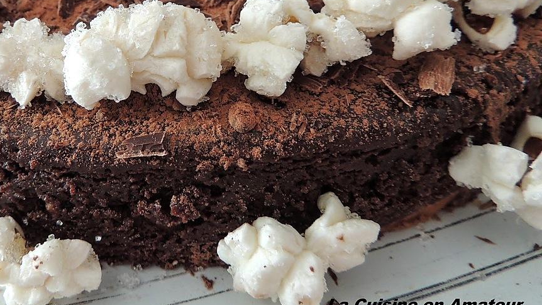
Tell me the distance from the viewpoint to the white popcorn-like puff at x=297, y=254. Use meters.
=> Estimated at 0.227m.
